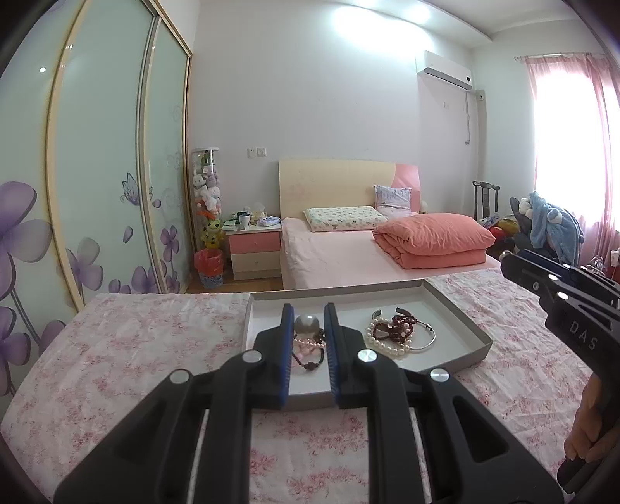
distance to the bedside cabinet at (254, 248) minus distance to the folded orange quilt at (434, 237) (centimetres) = 79
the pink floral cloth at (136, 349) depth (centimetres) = 27
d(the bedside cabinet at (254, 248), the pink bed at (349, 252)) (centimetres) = 87
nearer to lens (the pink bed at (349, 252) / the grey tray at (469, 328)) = grey tray
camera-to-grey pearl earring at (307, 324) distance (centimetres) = 12
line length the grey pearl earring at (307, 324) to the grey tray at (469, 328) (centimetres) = 31
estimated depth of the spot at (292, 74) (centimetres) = 183
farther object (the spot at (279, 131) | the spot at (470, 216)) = spot at (470, 216)
